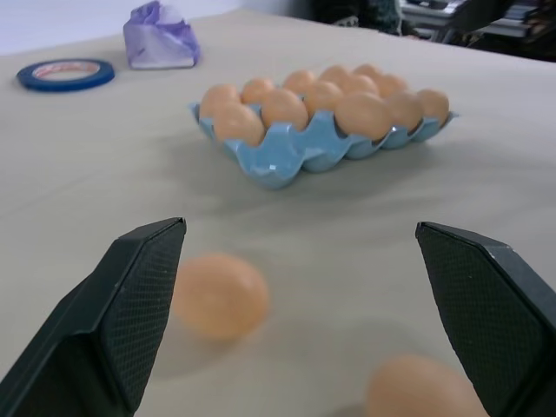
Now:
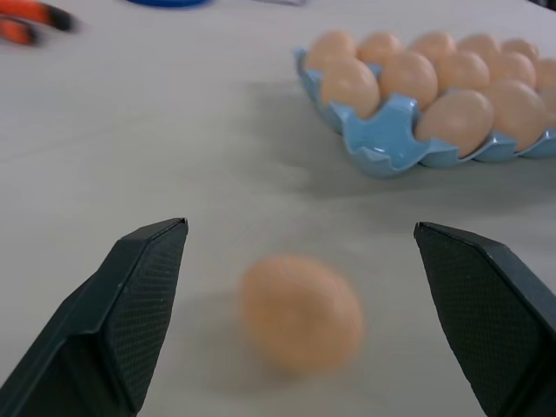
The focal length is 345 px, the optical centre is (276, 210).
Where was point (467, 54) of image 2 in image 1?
[323, 83]
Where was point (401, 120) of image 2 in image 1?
[284, 141]
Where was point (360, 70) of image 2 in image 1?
[243, 111]
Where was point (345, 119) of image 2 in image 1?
[237, 149]
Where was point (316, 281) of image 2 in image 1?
[228, 265]
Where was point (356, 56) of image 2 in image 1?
[240, 101]
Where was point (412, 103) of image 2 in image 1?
[288, 127]
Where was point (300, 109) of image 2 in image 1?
[206, 152]
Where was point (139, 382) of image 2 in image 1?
on the gripper
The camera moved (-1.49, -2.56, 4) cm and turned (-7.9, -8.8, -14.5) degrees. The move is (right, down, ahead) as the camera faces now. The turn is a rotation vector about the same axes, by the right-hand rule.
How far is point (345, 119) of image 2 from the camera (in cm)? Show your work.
Match in image 1: (237, 149)
Lens distortion: small
Corrected for the turn = (237, 149) rotated by (7.9, 8.8, 14.5) degrees = (312, 98)
Shift in x = 312 - 345 = -33 px
Pixels from centre = 312 - 276 = 36 px
Depth = (focal length × move right - pixels from centre × move ahead) / shift = (345 × (-1.49) - 36 × 4) / (-33) = (-514.05 - 144) / (-33) = -658.05 / (-33) = 19.9 cm
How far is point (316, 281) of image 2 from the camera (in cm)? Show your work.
Match in image 1: (228, 265)
Lens distortion: small
Corrected for the turn = (228, 265) rotated by (7.9, 8.8, 14.5) degrees = (275, 210)
Shift in y = 210 - 281 = -71 px
Pixels from centre = 210 - 210 = 0 px
Depth = (focal length × move down - pixels from centre × move ahead) / shift = (345 × (-2.56) - 0 × 4) / (-71) = (-883.2 - 0) / (-71) = -883.2 / (-71) = 12.4 cm
